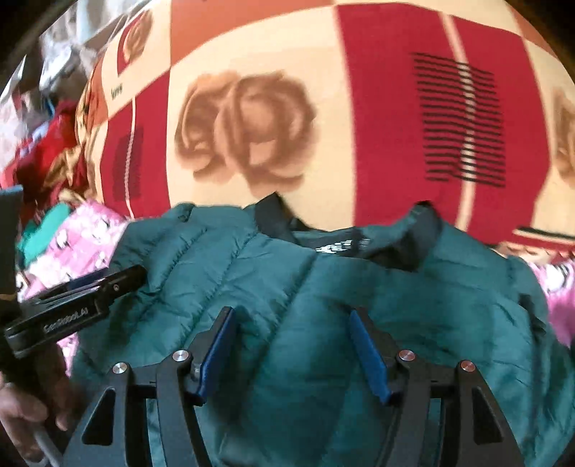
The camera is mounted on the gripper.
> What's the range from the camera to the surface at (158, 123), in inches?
Somewhere near 10.3 in.
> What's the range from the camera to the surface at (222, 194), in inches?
Somewhere near 10.0 in.
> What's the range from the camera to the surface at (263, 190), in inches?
Somewhere near 9.3 in.
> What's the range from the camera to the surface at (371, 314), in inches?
Somewhere near 4.9 in.
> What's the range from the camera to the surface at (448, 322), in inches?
Somewhere near 4.4 in.
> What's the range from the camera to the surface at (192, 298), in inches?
Somewhere near 5.6 in.
